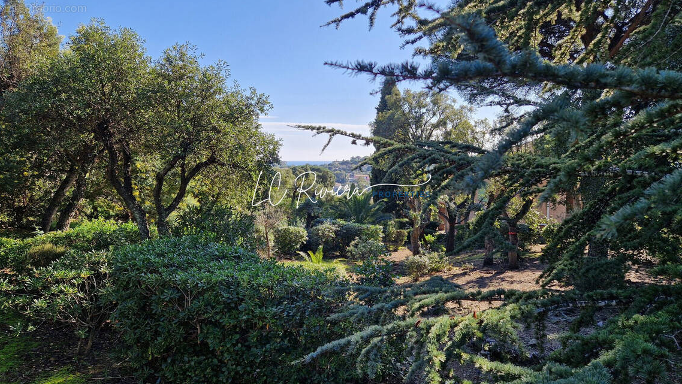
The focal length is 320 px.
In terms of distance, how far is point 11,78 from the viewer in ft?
35.8

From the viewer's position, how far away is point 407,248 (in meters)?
17.0

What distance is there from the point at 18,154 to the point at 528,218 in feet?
52.3

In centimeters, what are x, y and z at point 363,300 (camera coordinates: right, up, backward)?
(24, -118, -348)

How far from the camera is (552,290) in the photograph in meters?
2.23

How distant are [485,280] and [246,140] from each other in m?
7.41

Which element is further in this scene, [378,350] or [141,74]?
[141,74]

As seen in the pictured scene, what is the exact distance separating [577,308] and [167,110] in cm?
796

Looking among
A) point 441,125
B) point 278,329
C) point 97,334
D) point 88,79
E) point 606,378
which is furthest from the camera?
point 441,125

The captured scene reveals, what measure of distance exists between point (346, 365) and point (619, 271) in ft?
9.50

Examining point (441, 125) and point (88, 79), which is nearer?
point (88, 79)

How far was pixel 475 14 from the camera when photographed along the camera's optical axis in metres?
1.02

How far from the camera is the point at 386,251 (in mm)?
6080

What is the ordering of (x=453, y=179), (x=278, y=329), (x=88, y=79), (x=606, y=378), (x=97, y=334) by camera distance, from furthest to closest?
(x=88, y=79) > (x=97, y=334) > (x=278, y=329) > (x=453, y=179) > (x=606, y=378)

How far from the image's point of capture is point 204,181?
887cm

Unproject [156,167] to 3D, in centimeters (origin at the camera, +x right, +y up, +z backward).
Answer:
(-500, 67, -870)

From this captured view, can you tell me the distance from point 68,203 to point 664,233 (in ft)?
49.7

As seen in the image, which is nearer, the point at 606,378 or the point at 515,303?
the point at 606,378

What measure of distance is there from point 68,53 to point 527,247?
1680 cm

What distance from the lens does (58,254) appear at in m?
6.66

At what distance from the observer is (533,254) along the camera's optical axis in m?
11.6

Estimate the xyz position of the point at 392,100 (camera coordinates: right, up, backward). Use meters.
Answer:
(3.07, 5.42, -18.90)

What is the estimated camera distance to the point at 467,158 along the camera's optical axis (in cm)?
222
